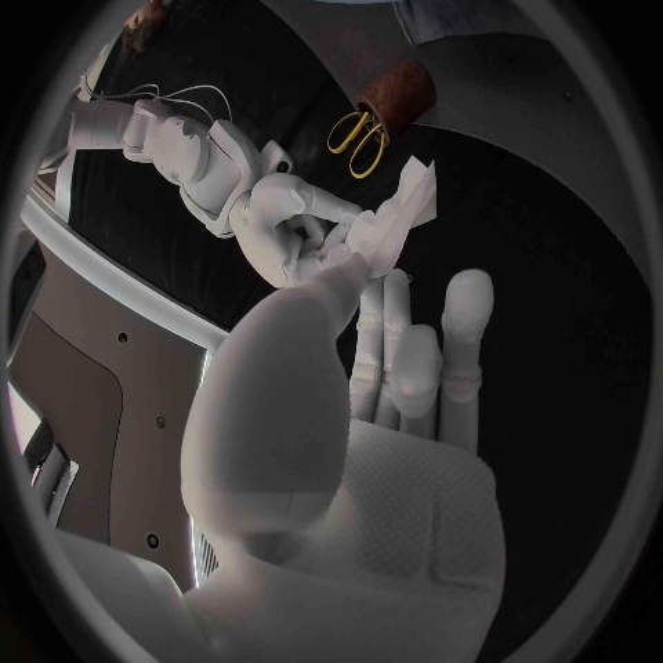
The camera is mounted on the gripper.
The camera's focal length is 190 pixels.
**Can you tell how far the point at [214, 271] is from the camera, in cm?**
122.1

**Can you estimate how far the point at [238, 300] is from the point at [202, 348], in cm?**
44.1

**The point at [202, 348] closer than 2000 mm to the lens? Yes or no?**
Yes.

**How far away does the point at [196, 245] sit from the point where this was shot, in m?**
1.042

